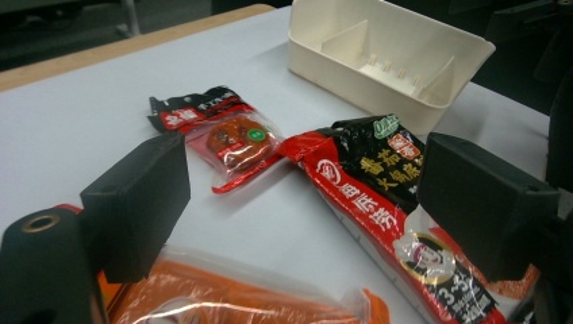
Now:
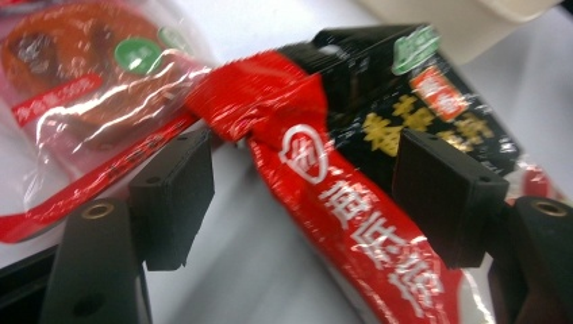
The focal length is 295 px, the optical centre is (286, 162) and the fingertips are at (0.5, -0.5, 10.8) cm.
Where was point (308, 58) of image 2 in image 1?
[328, 133]
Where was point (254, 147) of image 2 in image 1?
[305, 165]
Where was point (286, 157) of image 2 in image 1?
[319, 171]
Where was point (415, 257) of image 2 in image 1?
[382, 209]
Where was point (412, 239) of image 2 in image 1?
[381, 202]
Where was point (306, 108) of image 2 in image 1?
[328, 151]
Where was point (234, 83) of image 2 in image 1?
[295, 143]
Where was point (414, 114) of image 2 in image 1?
[389, 156]
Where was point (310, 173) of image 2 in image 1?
[331, 179]
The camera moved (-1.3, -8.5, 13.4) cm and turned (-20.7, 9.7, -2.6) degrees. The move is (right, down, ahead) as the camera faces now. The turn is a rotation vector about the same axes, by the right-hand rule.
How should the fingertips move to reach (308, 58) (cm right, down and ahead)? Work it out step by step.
Same point in image 1: (328, 133)
Lens distortion: small
Corrected for the turn = (328, 133) rotated by (20.7, -9.7, 2.6) degrees = (283, 18)
Shift in y = 18 - 58 = -40 px
Pixels from centre = 18 - 162 = -144 px
Depth = (focal length * move down - pixels from centre * move ahead) / shift = (295 * (-8.5) - (-144) * 13.4) / (-40) = (-2507.5 - (-1929.6)) / (-40) = -577.9 / (-40) = 14.4 cm
Right of the camera = (x - centre x) * depth / focal length = (308 - 286) * 14.4 / 295 = 1.1 cm
Down from the camera = (y - centre y) * depth / focal length = (58 - 162) * 14.4 / 295 = -5.1 cm
From the fingertips = (right, down, depth) - fingertips = (1.1, -5.1, 14.4) - (0.5, -0.5, 10.8) = (0.6, -4.6, 3.6) cm
Between the fingers? no
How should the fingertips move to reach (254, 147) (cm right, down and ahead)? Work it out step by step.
Same point in image 1: (305, 165)
Lens distortion: small
Corrected for the turn = (305, 165) rotated by (20.7, -9.7, 2.6) degrees = (256, 53)
Shift in y = 53 - 147 = -94 px
Pixels from centre = 53 - 162 = -109 px
Depth = (focal length * move down - pixels from centre * move ahead) / shift = (295 * (-8.5) - (-109) * 13.4) / (-94) = (-2507.5 - (-1460.6)) / (-94) = -1046.9 / (-94) = 11.1 cm
Right of the camera = (x - centre x) * depth / focal length = (254 - 286) * 11.1 / 295 = -1.2 cm
Down from the camera = (y - centre y) * depth / focal length = (147 - 162) * 11.1 / 295 = -0.6 cm
From the fingertips = (right, down, depth) - fingertips = (-1.2, -0.6, 11.1) - (0.5, -0.5, 10.8) = (-1.7, -0.1, 0.3) cm
Between the fingers? yes
